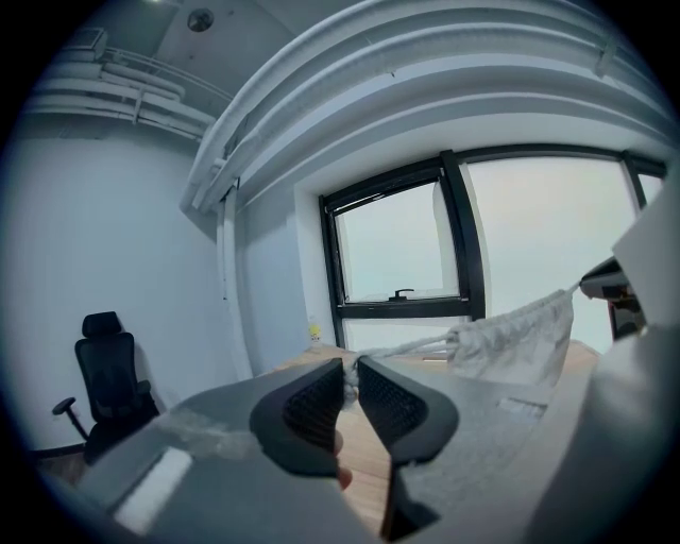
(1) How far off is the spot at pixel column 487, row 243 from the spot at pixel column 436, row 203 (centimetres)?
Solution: ~37.7 cm
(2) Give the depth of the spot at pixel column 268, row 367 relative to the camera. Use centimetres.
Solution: ~126.7 cm
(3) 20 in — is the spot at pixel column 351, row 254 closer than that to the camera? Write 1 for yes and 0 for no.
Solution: 0
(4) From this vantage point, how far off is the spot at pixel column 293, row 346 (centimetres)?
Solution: ~103.9 cm
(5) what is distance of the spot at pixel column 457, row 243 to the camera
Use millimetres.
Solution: ~747 mm
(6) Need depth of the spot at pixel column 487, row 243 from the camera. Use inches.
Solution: ~28.2 in
